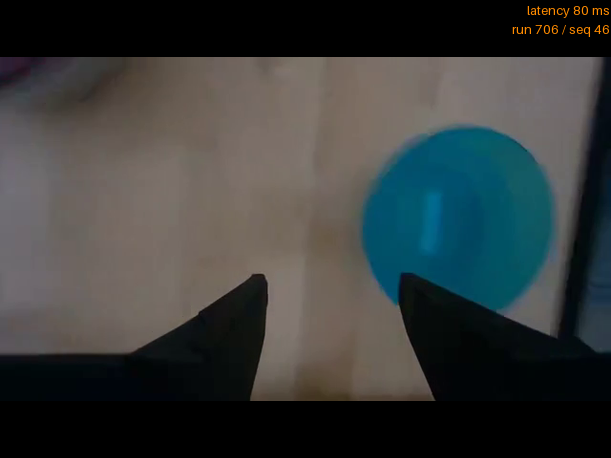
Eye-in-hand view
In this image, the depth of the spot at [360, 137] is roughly 21.7 cm.
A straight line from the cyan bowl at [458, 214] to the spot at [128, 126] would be 23.7 cm long.
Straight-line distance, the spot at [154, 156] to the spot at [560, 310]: 32.9 cm.
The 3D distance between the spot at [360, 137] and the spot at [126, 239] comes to 17.8 cm.
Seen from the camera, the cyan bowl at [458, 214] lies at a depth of 22.4 cm.
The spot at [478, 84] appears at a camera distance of 21.8 cm.
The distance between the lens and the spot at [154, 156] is 20.8 cm.
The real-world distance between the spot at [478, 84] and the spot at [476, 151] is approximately 4.8 cm.
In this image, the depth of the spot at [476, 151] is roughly 21.7 cm.
